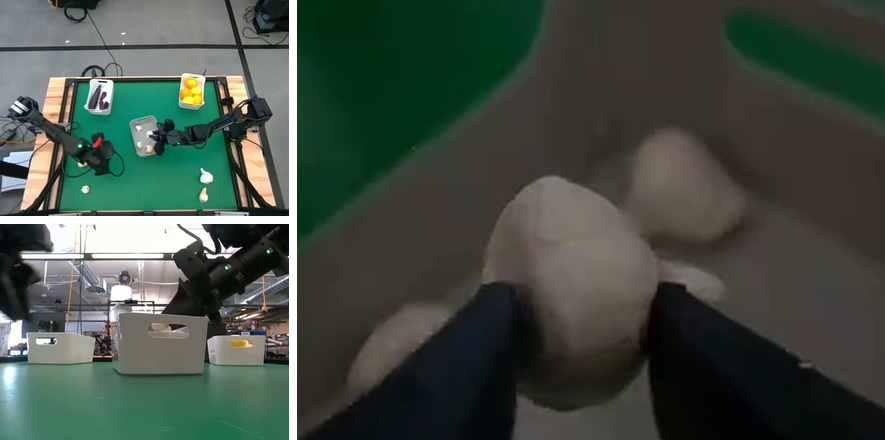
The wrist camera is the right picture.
Query: I want the one farther from the camera, point (380,192) or point (574,282).
Result: Point (380,192).
Query: In terms of distance from the camera, does the whitish garlic bulb at (569,308) exceed point (399,32)?
Result: No.
Query: point (639,222) or point (340,60) nearer to camera
Result: Point (639,222).
Query: What's the z-distance of point (585,369) from the camera, in m?
Result: Approx. 0.099 m.
Query: Give me the depth of point (378,106). Report lengths in m.
Result: Approx. 0.284 m.
Query: Based on this photo, what's the distance between point (399,32) and the whitish garlic bulb at (569,308), in m?
Result: Approx. 0.255 m.
